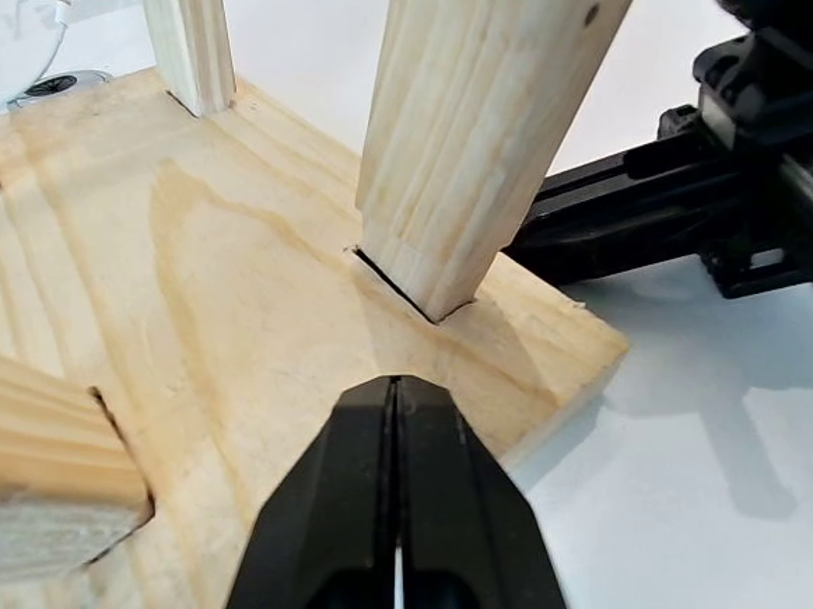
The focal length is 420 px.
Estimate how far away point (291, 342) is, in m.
0.12
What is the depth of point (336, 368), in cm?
11.5
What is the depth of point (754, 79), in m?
0.11
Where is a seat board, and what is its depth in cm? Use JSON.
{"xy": [235, 262], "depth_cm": 13.9}
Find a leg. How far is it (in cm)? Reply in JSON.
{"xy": [473, 150], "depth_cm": 8.6}
